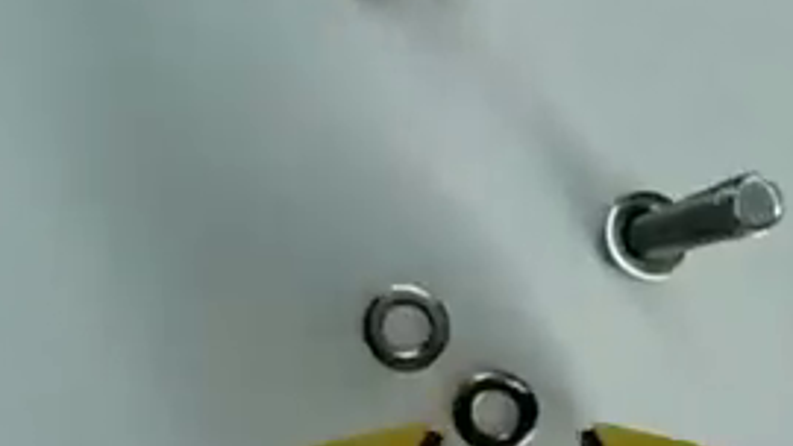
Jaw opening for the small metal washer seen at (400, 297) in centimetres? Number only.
1.9
